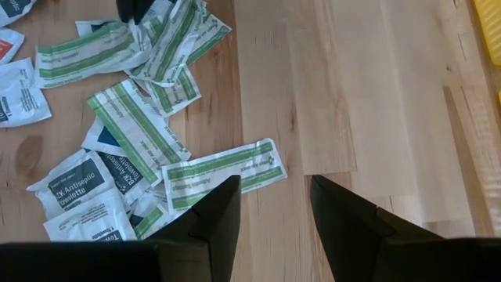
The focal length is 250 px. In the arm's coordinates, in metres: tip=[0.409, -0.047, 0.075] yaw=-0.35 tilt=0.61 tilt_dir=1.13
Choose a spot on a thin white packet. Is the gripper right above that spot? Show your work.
Thin white packet: at (25, 110)
Going straight down, the gripper lands at: (262, 194)
Offset right in the picture ≈ -0.175 m
Offset up in the picture ≈ 0.059 m
Picture right, in the arm's axes = (cos(yaw), sin(yaw)) = (cos(-0.35), sin(-0.35)) = (0.939, -0.343)
Picture up, in the arm's axes = (-sin(yaw), cos(yaw)) = (0.343, 0.939)
Move = offset right * picture right + offset up * picture up = -0.175 * (0.939, -0.343) + 0.059 * (0.343, 0.939) = (-0.144, 0.115) m
New position = tip + move = (0.409, -0.047) + (-0.144, 0.115) = (0.265, 0.068) m
Length of the move = sqrt((-0.144)^2 + 0.115^2) = 0.184 m
Lined up (within 0.02 m)? 0.184 >= 0.02, so no
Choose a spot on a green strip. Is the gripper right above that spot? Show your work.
Green strip: at (180, 172)
Going straight down, the gripper lands at: (262, 194)
Offset right in the picture ≈ -0.061 m
Offset up in the picture ≈ 0.014 m
Picture right, in the arm's axes = (cos(yaw), sin(yaw)) = (cos(-0.35), sin(-0.35)) = (0.939, -0.343)
Picture up, in the arm's axes = (-sin(yaw), cos(yaw)) = (0.343, 0.939)
Move = offset right * picture right + offset up * picture up = -0.061 * (0.939, -0.343) + 0.014 * (0.343, 0.939) = (-0.052, 0.034) m
New position = tip + move = (0.409, -0.047) + (-0.052, 0.034) = (0.357, -0.013) m
Length of the move = sqrt((-0.052)^2 + 0.034^2) = 0.062 m
Lined up (within 0.02 m)? 0.062 >= 0.02, so no
